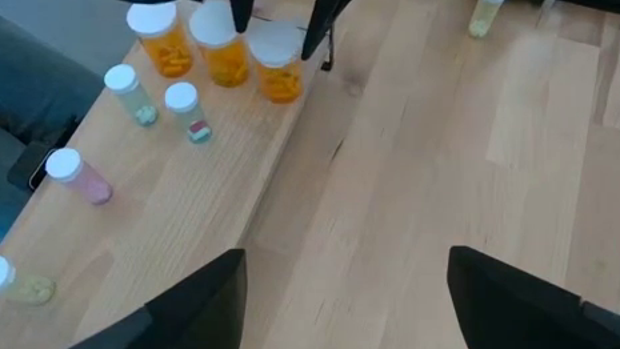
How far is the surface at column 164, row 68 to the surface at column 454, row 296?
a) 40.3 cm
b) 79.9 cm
a) 40.3 cm
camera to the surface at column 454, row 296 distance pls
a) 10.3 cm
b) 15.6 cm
a) 10.3 cm
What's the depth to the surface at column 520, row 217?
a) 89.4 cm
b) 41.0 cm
b) 41.0 cm
